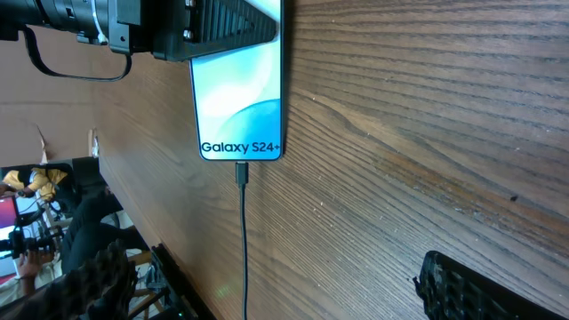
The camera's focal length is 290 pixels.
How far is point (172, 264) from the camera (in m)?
0.494
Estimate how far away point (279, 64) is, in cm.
22.9
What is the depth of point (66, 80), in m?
0.668
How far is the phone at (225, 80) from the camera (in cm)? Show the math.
True span: about 7.4 cm
Edges: (192, 80), (281, 80)
Apparent span = 281 - 192 = 89 px
Depth = focal length * true span / apparent span = 290 * 7.4 / 89 = 24.1 cm
